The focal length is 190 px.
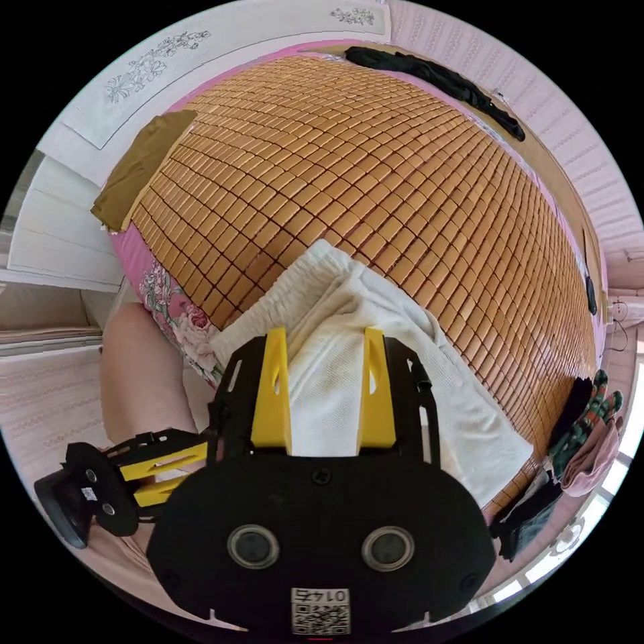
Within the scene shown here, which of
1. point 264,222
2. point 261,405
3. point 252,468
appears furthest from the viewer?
point 264,222

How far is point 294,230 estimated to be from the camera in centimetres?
22.0

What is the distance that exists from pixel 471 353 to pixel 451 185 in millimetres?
286

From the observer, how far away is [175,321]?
9.12 inches

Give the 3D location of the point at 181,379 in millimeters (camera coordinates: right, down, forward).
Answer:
(-253, 92, 269)

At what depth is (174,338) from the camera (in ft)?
0.792

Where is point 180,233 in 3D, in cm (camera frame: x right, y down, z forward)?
(-22.5, -14.9, 22.1)

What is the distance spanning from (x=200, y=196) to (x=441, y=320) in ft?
1.363

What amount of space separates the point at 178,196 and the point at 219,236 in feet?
0.486

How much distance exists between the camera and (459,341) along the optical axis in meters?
0.227

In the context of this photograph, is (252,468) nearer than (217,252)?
Yes

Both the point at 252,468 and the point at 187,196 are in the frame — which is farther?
the point at 187,196

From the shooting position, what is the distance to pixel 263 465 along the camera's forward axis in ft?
0.148

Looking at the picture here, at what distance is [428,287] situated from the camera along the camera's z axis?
22.5 centimetres

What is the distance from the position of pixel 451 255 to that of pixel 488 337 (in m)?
0.143

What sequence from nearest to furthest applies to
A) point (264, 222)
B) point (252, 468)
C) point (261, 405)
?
point (252, 468)
point (261, 405)
point (264, 222)

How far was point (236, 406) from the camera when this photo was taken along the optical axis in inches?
2.70

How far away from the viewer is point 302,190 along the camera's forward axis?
0.718ft

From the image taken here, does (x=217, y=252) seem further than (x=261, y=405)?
Yes

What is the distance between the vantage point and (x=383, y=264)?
22.3 cm

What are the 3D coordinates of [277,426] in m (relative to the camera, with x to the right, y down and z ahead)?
(-0.017, 0.037, 0.062)

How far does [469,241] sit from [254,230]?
329 mm

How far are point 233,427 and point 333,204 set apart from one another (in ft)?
0.863
